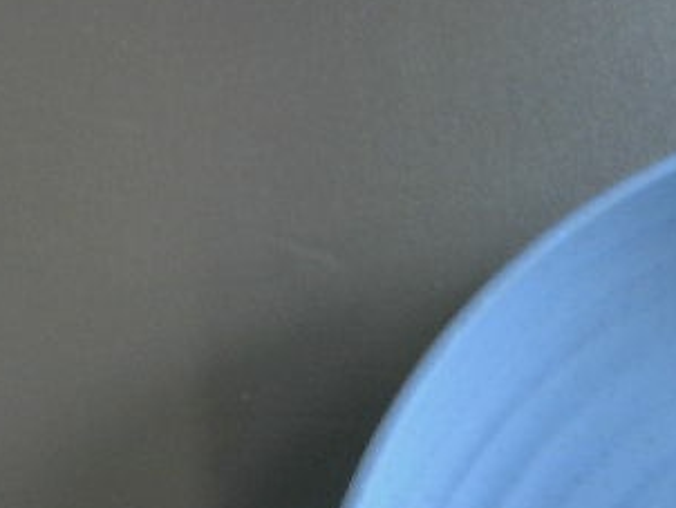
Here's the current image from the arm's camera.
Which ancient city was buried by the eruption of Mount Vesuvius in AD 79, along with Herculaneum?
Pompeii was buried by that eruption.
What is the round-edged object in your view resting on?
It appears to be resting on a plain grey surface.
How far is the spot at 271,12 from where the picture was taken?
7.1 inches.
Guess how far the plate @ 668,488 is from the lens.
7.2 inches or so.
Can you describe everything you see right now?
I see part of a light blue, curved object, probably a plate or bowl, with faint concentric ridges, at the lower right. The rest of the view is a plain grey surface, with a dark shadow beside the blue object.
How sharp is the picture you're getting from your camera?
Rather soft and grainy
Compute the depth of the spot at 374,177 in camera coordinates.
The camera is 7.2 inches from the spot at 374,177.
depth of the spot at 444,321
It's about 7.2 inches away.
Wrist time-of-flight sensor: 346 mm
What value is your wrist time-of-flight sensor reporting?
346 mm
